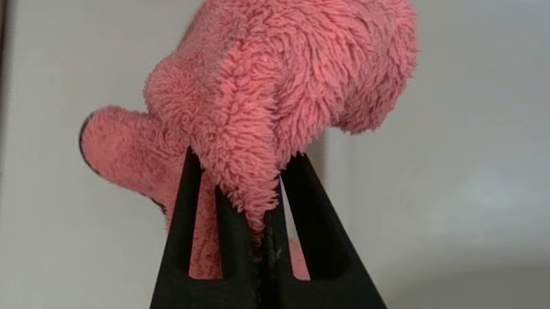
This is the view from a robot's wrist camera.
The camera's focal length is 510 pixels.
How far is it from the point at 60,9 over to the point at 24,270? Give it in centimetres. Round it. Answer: around 19 centimetres
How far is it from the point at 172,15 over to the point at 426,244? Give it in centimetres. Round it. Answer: around 25 centimetres
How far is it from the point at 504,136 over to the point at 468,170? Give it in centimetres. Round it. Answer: around 4 centimetres
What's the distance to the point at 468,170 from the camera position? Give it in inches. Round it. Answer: around 16 inches
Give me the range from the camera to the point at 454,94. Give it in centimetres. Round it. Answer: around 41 centimetres
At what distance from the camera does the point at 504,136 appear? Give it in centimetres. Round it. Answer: around 41 centimetres
